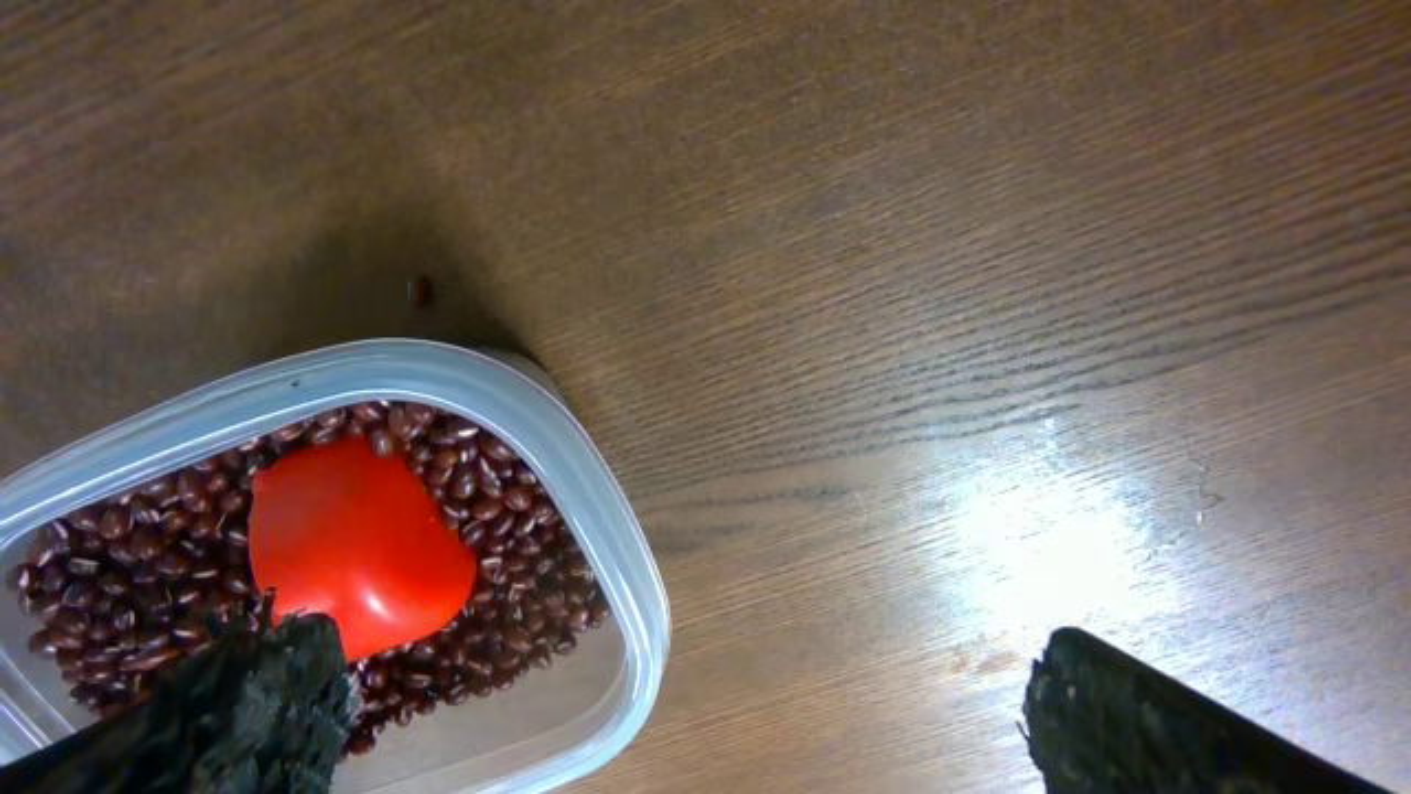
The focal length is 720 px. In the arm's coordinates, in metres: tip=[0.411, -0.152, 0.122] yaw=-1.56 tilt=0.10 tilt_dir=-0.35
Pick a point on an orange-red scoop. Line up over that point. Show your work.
Orange-red scoop: pixel (360, 561)
Going straight down, the gripper lands at: (686, 371)
Error right in the image ~ -0.077 m
Error up in the image ~ -0.029 m
Image right, in the arm's axes = (cos(yaw), sin(yaw)) = (cos(-1.56), sin(-1.56)) = (0.011, -1.000)
Image up, in the arm's axes = (-sin(yaw), cos(yaw)) = (1.000, 0.011)
Move = error right * image right + error up * image up = -0.077 * (0.011, -1.000) + (-0.029) * (1.000, 0.011) = (-0.030, 0.077) m
Goal = tip + move = (0.411, -0.152) + (-0.030, 0.077) = (0.381, -0.075) m
Distance to move = sqrt((-0.030)**2 + 0.077**2) = 0.083 m
Lined up before the move (within 0.02 m)? 0.083 >= 0.02, so no
